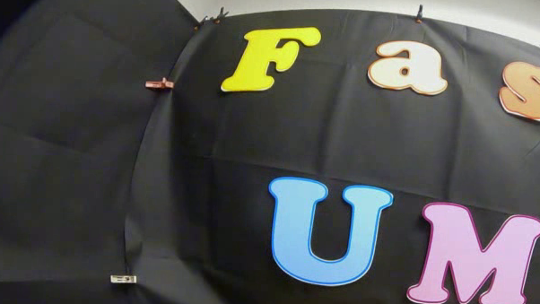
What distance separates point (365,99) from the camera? 80.6cm.
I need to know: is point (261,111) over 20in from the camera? Yes.
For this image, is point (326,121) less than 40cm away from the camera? No.
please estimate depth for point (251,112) 90.3cm.
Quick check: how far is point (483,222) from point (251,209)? 65.6cm.
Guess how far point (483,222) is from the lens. 58.4cm.
